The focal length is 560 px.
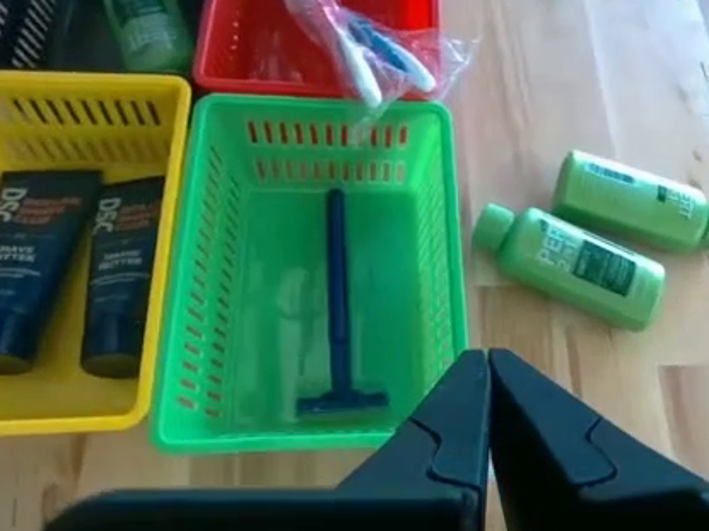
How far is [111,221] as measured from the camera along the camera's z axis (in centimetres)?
28.3

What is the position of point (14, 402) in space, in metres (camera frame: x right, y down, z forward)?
(-0.142, 0.058, 0.257)

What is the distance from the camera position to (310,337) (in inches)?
10.62

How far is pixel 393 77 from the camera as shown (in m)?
0.239

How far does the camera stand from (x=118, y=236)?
0.275 m

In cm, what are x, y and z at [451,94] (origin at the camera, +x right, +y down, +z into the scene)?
(6.0, -10.4, 33.2)

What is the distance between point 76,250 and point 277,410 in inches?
4.96

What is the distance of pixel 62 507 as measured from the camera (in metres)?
0.245

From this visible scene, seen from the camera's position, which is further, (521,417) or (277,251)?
(277,251)

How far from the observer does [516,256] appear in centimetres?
26.5

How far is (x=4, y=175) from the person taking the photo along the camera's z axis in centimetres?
29.9

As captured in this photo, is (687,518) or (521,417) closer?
(687,518)

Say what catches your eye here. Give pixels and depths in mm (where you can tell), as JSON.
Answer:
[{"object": "green basket", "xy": [233, 246], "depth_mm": 281}, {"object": "green bottle", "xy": [142, 7], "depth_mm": 319}, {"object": "blue razor", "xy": [339, 308], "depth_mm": 268}, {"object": "clear-wrapped toothbrush packet", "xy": [349, 38]}]

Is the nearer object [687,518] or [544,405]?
[687,518]

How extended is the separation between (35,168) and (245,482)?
0.626ft

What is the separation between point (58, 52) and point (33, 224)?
0.119 metres

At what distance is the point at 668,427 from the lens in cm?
25.0

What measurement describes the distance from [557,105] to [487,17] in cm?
8.0
